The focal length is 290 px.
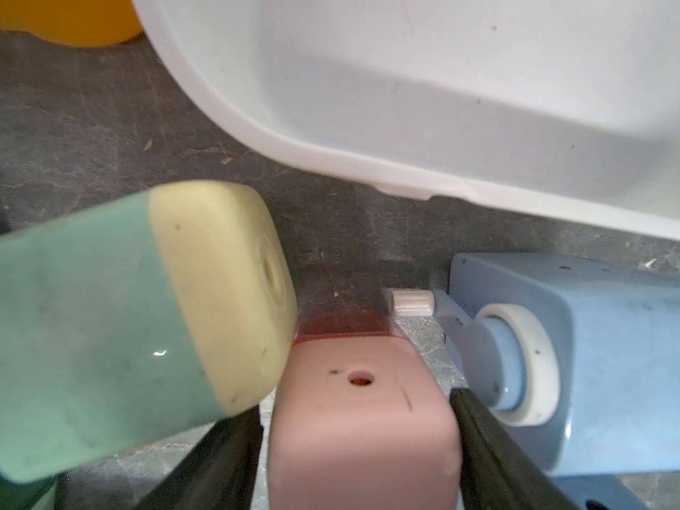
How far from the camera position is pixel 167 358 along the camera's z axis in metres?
0.062

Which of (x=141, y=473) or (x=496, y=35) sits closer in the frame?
(x=496, y=35)

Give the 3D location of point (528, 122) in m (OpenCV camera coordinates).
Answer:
(0.094, -0.062, 0.136)

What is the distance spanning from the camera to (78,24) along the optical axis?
10.9cm

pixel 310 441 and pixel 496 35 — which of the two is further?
pixel 496 35

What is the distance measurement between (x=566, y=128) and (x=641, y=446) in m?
0.129

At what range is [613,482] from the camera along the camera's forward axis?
0.387 feet

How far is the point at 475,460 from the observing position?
70 mm

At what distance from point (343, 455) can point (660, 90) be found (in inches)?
8.61

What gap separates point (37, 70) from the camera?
12.0cm

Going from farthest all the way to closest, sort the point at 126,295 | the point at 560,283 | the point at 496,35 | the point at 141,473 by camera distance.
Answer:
the point at 141,473 → the point at 496,35 → the point at 560,283 → the point at 126,295

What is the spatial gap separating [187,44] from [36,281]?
57mm

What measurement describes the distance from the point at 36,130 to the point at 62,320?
4.47 inches

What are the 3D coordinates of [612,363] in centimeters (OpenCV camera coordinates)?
(7.3, 2.7, 7.4)

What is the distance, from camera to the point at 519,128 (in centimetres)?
13.6

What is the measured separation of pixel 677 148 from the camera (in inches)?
5.55

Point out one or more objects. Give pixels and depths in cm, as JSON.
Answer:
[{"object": "pastel pink boxy plastic sharpener", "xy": [358, 442], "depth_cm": 7.1}]

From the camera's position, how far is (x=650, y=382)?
0.076m
